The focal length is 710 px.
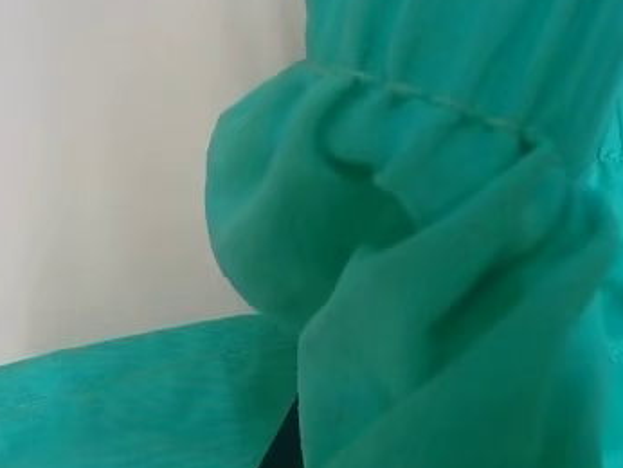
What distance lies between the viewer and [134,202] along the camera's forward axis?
0.719 feet

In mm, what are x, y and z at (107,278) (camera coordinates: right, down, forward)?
(-59, 13, 207)

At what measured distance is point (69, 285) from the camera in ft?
0.684

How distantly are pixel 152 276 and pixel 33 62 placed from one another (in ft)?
0.348

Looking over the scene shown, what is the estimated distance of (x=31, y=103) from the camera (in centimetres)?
24.9

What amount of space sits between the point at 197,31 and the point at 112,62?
31 millimetres

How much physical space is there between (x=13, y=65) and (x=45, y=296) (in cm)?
9.8

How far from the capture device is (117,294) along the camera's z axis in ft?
0.667

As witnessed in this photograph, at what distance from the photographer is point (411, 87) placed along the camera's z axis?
7.0cm

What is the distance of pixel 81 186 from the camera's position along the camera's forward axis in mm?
226

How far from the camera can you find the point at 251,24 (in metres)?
0.245

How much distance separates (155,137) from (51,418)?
0.140m

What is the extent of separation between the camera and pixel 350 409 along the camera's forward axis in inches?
2.57

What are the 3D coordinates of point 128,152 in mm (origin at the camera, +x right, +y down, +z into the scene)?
(-58, -26, 229)

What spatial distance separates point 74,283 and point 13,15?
12.4cm

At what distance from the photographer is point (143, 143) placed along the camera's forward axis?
22.9 cm

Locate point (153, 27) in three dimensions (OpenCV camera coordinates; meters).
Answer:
(-0.055, -0.072, 0.254)
